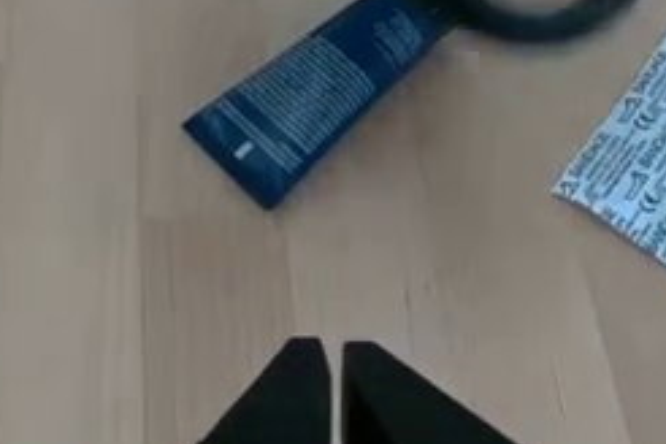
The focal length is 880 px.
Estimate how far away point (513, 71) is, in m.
0.316
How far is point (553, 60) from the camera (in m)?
0.319
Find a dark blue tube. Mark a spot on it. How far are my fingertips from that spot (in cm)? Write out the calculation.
Where the fingertips would meet: at (345, 382), depth: about 10.9 cm
Dark blue tube: at (296, 104), depth: about 29.2 cm
Ahead = object depth - fingertip depth = 29.2 - 10.9 = 18.3 cm
Right of the fingertips: about 0.2 cm
Down from the fingertips: about -6.1 cm
Straight-line distance = sqrt(ahead^2 + right^2 + down^2) = sqrt(18.3^2 + 0.2^2 + (-6.1)^2) = 19.3 cm
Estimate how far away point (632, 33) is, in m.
0.325
